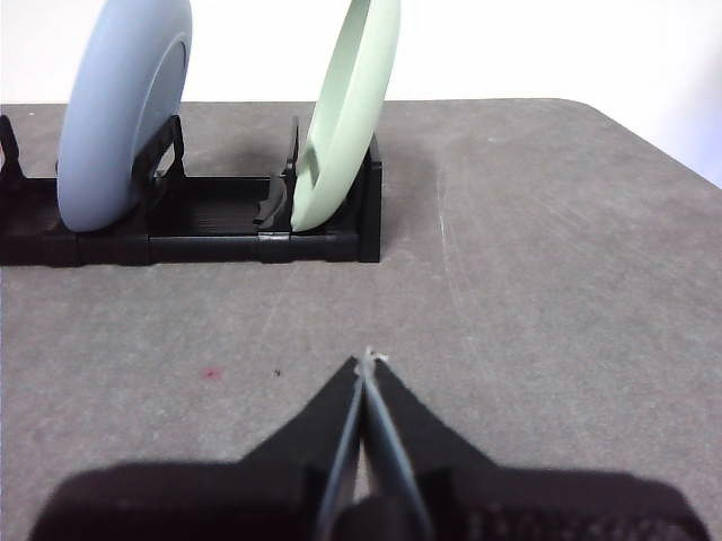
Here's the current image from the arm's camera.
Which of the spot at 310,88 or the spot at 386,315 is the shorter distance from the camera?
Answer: The spot at 386,315.
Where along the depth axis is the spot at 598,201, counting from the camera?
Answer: 476 mm.
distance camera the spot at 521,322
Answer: 330 mm.
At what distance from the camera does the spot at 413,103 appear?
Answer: 726 mm.
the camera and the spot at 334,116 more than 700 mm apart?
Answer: No.
